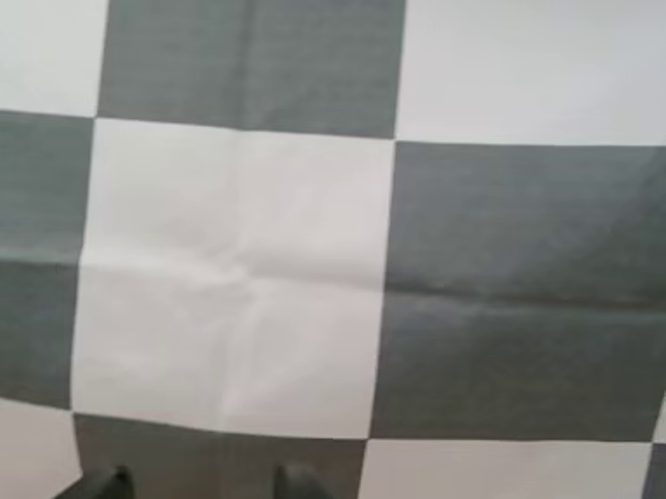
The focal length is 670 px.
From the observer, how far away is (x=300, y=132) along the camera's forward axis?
34.6 cm

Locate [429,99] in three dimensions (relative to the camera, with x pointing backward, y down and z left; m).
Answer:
(-0.347, -0.074, -0.047)

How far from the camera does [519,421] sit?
0.362 m

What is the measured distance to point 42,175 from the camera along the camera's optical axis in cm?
33.9

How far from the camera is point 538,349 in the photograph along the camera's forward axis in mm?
354

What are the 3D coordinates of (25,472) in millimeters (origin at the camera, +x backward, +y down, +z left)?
(-362, 127, 176)

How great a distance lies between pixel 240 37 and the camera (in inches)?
13.73

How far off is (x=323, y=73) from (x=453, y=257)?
11.4 cm

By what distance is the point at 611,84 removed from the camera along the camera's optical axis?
35.2 centimetres

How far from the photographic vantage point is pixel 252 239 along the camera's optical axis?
345 mm

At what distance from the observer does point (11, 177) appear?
33.8 cm

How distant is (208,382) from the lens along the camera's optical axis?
1.160 feet

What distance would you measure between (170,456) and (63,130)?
0.183 metres

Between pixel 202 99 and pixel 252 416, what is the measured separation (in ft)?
0.551

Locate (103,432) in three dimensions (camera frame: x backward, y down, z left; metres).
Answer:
(-0.356, 0.101, 0.127)

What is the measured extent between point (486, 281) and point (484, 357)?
4.0 centimetres

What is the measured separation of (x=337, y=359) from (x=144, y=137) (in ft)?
0.497

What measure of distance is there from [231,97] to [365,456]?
203 mm
